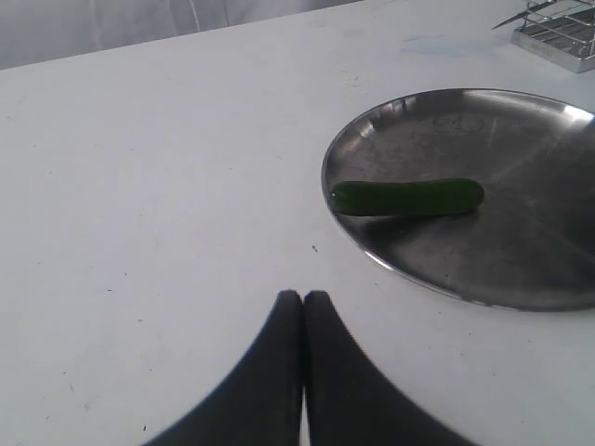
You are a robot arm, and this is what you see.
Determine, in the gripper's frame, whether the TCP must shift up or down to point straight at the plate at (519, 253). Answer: down
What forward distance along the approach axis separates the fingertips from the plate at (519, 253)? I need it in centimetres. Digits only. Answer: 16.5
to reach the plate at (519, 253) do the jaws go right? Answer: yes
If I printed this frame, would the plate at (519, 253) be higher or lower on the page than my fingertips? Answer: higher
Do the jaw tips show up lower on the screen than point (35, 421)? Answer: no
